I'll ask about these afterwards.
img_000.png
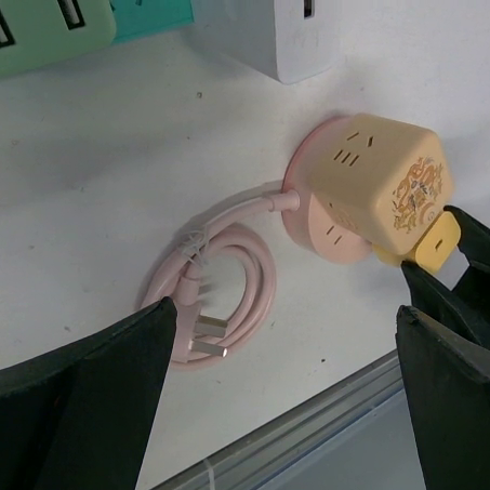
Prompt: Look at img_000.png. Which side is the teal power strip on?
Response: left

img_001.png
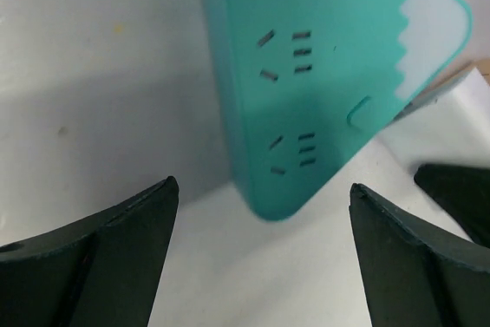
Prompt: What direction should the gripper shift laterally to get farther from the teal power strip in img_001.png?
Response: left

